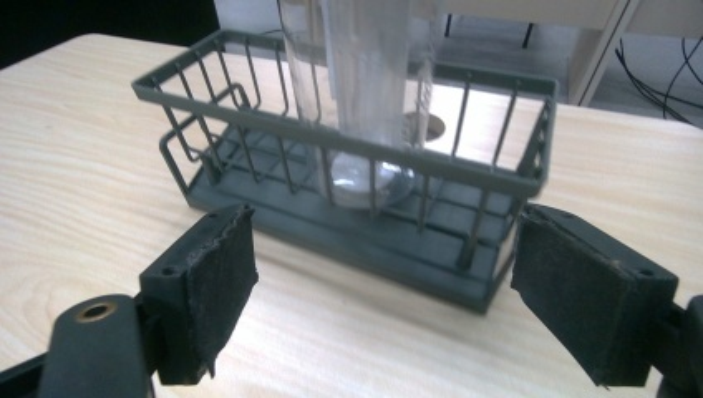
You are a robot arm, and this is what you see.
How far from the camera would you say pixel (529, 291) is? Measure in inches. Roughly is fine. 4 in
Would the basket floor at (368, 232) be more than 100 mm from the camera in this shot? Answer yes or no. Yes
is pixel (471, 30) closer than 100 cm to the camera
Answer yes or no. No
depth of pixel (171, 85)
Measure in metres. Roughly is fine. 0.43 m
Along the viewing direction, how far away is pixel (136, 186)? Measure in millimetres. 305 mm
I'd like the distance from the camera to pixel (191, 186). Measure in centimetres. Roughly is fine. 28 cm
